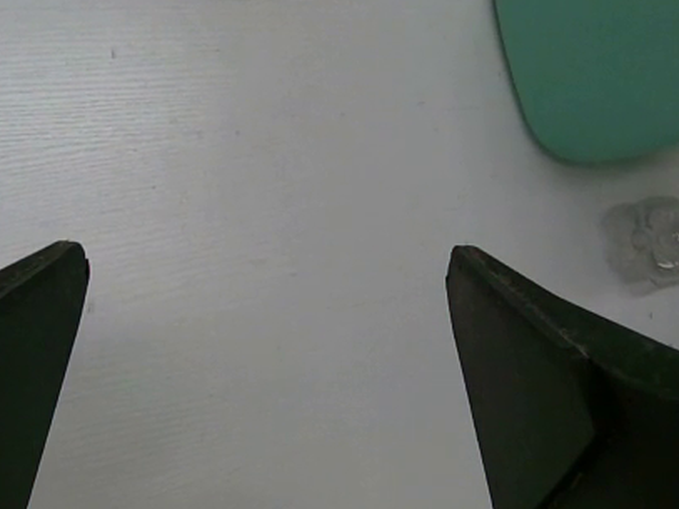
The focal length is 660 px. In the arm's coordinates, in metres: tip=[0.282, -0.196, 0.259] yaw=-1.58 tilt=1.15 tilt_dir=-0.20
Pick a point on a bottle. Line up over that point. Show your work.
Bottle: at (663, 241)
Spot straight below the gripper: (107, 305)
Error right in the picture ≈ 0.381 m
Error up in the picture ≈ 0.052 m
Picture right, in the arm's axes = (cos(yaw), sin(yaw)) = (cos(-1.58), sin(-1.58)) = (-0.009, -1.000)
Picture up, in the arm's axes = (-sin(yaw), cos(yaw)) = (1.000, -0.009)
Move = error right × picture right + error up × picture up = 0.381 × (-0.009, -1.000) + 0.052 × (1.000, -0.009) = (0.049, -0.381) m
Goal = tip + move = (0.282, -0.196) + (0.049, -0.381) = (0.331, -0.577) m
Distance to move = √(0.049² + (-0.381)²) = 0.384 m
Lined up already (within 0.02 m)? 0.384 ≥ 0.02, so no
